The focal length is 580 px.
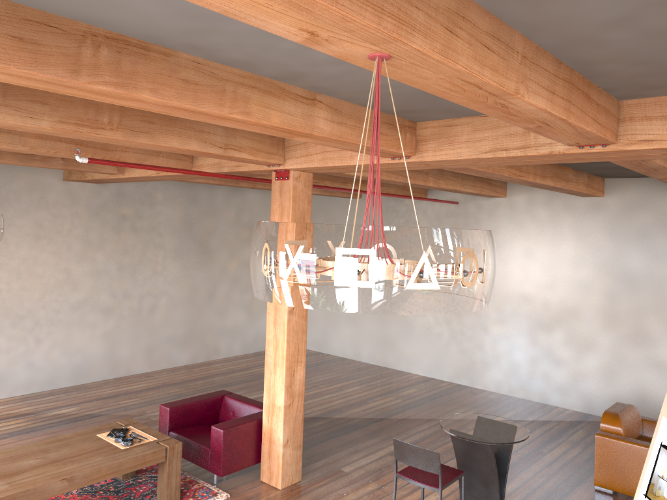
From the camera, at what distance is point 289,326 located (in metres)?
5.58

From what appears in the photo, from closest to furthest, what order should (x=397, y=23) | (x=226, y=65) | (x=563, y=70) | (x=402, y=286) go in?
(x=402, y=286), (x=397, y=23), (x=563, y=70), (x=226, y=65)

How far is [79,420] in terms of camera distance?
7226mm

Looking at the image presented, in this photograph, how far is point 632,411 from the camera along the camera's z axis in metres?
6.18

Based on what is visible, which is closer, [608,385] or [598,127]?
[598,127]

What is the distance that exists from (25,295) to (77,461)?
424 centimetres

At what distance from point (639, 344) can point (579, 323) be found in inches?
32.3

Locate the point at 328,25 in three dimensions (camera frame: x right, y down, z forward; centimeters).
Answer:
(-1, -57, 166)

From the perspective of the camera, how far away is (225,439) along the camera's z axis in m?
5.45

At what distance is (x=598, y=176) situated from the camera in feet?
26.1

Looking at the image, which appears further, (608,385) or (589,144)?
(608,385)

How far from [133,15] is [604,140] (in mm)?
2709

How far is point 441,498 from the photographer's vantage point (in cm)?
410

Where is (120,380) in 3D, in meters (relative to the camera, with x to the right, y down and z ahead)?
(-3.36, 2.48, 9.11)

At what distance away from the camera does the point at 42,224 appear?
8.34m

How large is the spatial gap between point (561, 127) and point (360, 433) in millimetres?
5197

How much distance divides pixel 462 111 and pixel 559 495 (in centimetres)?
403

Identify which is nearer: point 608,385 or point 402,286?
point 402,286

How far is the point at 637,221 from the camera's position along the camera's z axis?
26.1ft

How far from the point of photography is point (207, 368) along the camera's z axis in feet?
33.0

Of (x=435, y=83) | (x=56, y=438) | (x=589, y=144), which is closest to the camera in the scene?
(x=435, y=83)

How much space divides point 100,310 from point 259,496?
4.83m

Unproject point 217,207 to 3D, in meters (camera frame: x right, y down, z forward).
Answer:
(-2.15, -0.30, 10.69)
